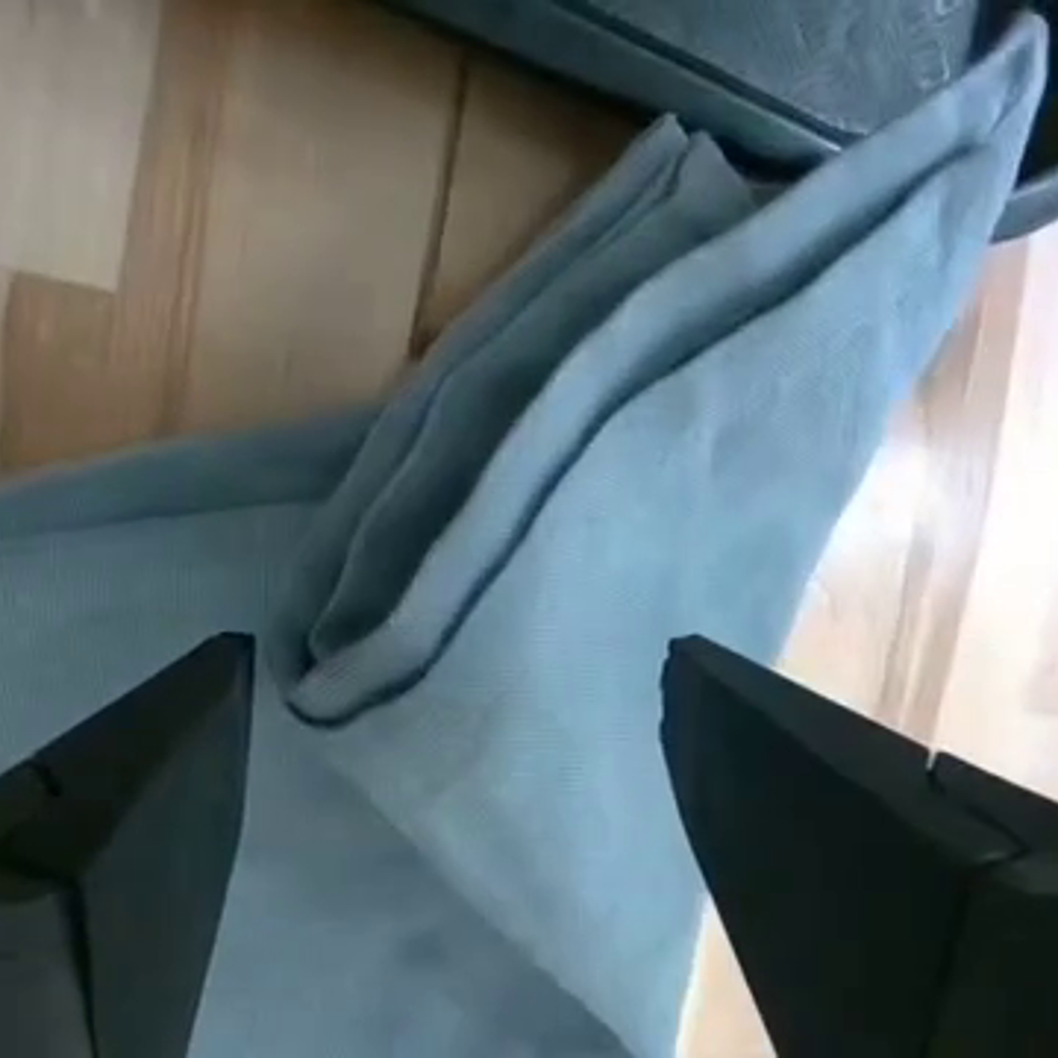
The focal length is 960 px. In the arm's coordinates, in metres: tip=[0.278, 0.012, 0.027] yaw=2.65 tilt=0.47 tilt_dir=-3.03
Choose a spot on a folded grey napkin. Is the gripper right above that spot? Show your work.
Folded grey napkin: pixel (630, 533)
Spot straight below the gripper: (437, 668)
Gap right in the picture: about 0.029 m
Gap up in the picture: about 0.016 m
Picture right, in the arm's axes = (cos(yaw), sin(yaw)) = (cos(2.65), sin(2.65)) = (-0.882, 0.472)
Picture up, in the arm's axes = (-sin(yaw), cos(yaw)) = (-0.472, -0.882)
Move = gap right * picture right + gap up * picture up = 0.029 * (-0.882, 0.472) + 0.016 * (-0.472, -0.882) = (-0.033, 0.000) m
Target = tip + move = (0.278, 0.012) + (-0.033, 0.000) = (0.245, 0.012) m
Distance to move = sqrt((-0.033)^2 + 0.000^2) = 0.033 m
Lined up (within 0.02 m)? 0.033 >= 0.02, so no
